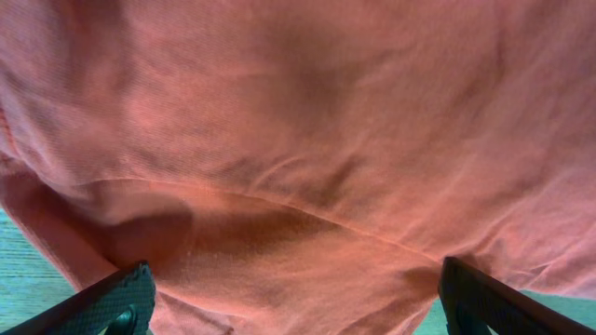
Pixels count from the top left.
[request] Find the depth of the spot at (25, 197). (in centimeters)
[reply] approx. 10.3 cm
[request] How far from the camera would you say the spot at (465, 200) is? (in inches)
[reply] approx. 6.1 in
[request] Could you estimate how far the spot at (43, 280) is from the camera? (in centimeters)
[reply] approx. 12.3 cm
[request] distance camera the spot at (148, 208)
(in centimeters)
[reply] approx. 11.9 cm
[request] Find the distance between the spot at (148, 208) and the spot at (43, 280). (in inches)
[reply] approx. 2.1 in
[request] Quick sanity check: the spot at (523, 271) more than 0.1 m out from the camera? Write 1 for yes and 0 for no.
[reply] 1
